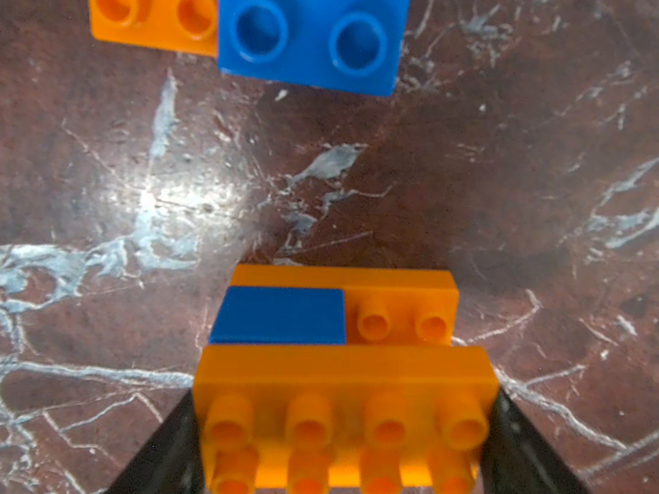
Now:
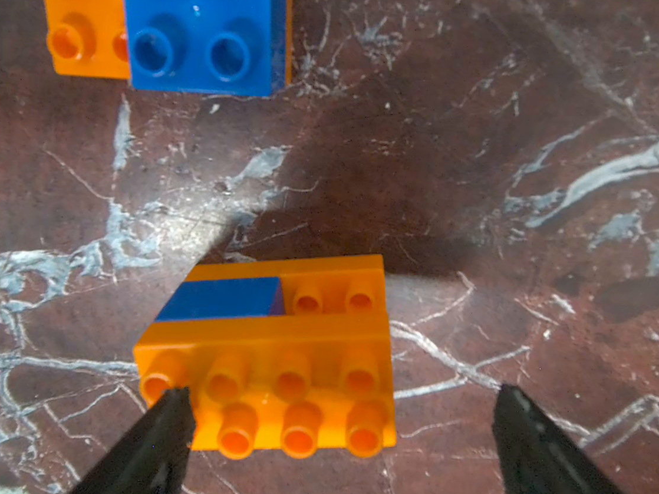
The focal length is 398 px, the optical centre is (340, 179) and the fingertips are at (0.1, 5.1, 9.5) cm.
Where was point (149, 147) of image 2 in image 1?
[196, 134]
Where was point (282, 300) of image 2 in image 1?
[347, 318]
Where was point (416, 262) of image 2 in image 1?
[484, 277]
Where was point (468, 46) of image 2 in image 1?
[583, 49]
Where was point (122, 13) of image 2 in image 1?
out of view
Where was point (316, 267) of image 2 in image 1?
[384, 281]
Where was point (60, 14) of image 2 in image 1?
out of view
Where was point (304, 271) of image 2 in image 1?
[370, 285]
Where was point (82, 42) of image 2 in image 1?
[136, 1]
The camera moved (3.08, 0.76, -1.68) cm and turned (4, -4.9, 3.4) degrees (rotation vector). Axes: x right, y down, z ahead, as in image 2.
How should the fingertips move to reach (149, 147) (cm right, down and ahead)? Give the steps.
Same point in image 1: (196, 134)
Lens distortion: small
Without the rotation = (196, 134) rotated by (-4, 4.9, -3.4) degrees = (232, 170)
Parallax in x = 232 − 149 = 83 px
Pixels from centre = 232 − 340 = -108 px
Depth = (focal length × move right − pixels from centre × move ahead) / parallax = (398 × 3.08 − (-108) × (-1.68)) / 83 = (1225.84 − 181.44) / 83 = 1044.4 / 83 = 12.6 cm
Right of the camera = (x − centre x) × depth / focal length = (149 − 340) × 12.6 / 398 = -6.0 cm
Down from the camera = (y − centre y) × depth / focal length = (147 − 179) × 12.6 / 398 = -1.0 cm
From the fingertips = (right, down, depth) − fingertips = (-6.0, -1.0, 12.6) − (0.1, 5.1, 9.5) = (-6.1, -6.1, 3.1) cm
Would the fingertips close on that exact spot? no
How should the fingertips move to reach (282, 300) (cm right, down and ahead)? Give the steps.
Same point in image 1: (347, 318)
Lens distortion: small
Without the rotation = (347, 318) rotated by (-4, 4.9, -3.4) degrees = (391, 349)
Parallax in x = 391 − 282 = 109 px
Pixels from centre = 391 − 340 = 51 px
Depth = (focal length × move right − pixels from centre × move ahead) / parallax = (398 × 3.08 − 51 × (-1.68)) / 109 = (1225.84 − (-85.68)) / 109 = 1311.52 / 109 = 12.0 cm
Right of the camera ≈ -1.8 cm
Down from the camera ≈ 3.4 cm
From the fingertips = (right, down, depth) − fingertips = (-1.8, 3.4, 12.0) − (0.1, 5.1, 9.5) = (-1.9, -1.7, 2.5) cm
Would the fingertips close on that exact spot? no
